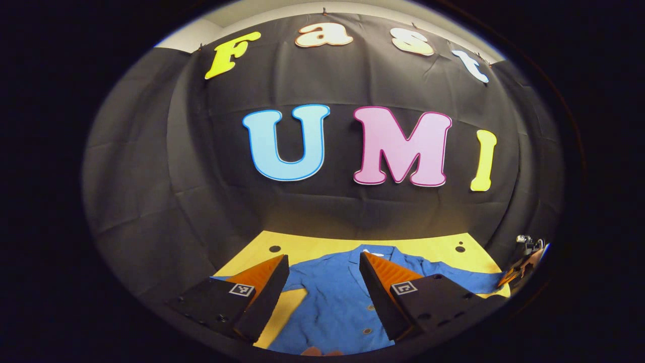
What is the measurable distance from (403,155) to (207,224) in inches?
38.84

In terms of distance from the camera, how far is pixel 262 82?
19.08 inches

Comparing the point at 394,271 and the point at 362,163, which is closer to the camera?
the point at 394,271

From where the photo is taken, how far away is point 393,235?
0.643 m

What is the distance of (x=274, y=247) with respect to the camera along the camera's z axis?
2.205 ft

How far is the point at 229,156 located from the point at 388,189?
2.287 feet

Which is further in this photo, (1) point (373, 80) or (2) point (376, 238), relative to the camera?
(2) point (376, 238)

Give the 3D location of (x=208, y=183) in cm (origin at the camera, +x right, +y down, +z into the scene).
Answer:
(-59.6, -1.5, 68.8)

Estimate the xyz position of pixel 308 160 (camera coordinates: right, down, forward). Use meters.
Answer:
(-0.051, -0.107, 0.580)

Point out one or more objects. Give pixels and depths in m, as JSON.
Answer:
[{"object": "table", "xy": [312, 245], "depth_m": 0.698}, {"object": "blue shirt", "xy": [332, 297], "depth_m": 0.389}]

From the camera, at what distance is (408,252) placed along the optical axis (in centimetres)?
57.4

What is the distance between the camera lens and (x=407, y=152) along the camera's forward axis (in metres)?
0.501

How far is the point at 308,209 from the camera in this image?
680 millimetres

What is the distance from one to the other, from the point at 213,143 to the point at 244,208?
400 mm

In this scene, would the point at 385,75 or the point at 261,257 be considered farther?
the point at 261,257

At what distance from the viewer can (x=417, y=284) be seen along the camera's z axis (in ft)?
0.221

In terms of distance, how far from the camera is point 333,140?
1.787ft

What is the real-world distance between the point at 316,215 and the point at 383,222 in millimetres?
290
